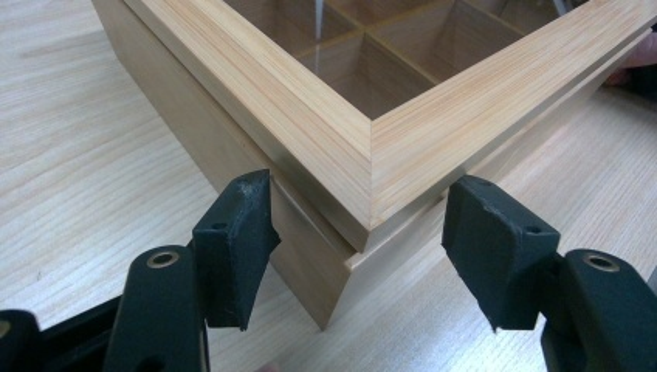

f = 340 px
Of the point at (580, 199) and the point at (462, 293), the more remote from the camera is the point at (580, 199).
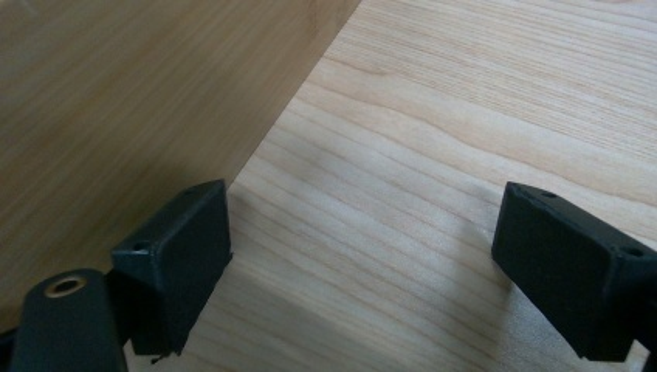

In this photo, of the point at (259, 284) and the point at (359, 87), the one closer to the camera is the point at (259, 284).
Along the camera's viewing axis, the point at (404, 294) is 106 millimeters out.
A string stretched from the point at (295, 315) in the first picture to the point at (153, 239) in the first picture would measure 77 millimeters.
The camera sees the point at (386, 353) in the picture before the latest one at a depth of 144 millimeters.
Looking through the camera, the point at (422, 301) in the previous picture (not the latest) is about 158 millimeters away.
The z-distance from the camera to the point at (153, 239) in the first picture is 162 millimeters.
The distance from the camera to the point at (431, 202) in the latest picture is 119 millimeters.
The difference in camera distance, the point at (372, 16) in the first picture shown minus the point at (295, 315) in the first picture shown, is 77 millimeters.
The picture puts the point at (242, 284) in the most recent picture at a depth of 111 millimeters.
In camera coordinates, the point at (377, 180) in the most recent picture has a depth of 124 millimeters.
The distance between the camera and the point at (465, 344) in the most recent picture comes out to 98 millimeters.
